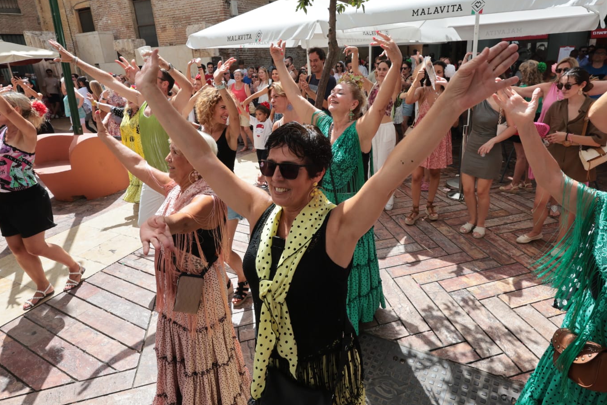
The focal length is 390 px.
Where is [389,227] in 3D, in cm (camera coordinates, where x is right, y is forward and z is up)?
(111, 502, -31)

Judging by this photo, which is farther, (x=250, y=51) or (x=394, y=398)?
(x=250, y=51)

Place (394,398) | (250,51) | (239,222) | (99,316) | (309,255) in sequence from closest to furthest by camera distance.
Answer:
1. (309,255)
2. (394,398)
3. (99,316)
4. (239,222)
5. (250,51)

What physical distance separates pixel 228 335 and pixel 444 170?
582 cm

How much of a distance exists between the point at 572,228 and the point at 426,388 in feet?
5.07

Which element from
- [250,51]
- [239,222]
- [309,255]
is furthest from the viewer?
[250,51]

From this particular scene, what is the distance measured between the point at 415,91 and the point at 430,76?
2.32 metres

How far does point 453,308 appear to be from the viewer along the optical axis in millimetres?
3434

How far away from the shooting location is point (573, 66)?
4622 mm

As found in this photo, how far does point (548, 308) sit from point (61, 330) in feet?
13.7

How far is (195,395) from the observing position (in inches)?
90.9

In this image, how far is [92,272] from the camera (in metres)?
4.43

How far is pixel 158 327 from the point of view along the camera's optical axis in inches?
89.1

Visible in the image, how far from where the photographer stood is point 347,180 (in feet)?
10.1

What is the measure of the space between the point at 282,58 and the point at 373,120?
985 mm

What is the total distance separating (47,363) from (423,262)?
3423mm

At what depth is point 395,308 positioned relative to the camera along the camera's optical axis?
3519 millimetres

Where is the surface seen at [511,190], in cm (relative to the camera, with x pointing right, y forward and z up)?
(324, 589, 19)

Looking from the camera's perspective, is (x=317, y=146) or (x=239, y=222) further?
(x=239, y=222)

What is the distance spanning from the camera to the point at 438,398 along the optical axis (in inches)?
103

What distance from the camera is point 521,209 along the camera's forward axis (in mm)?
5223

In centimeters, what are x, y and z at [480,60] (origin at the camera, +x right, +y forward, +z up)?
(55, 117, 44)

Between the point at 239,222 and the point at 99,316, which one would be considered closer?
the point at 99,316
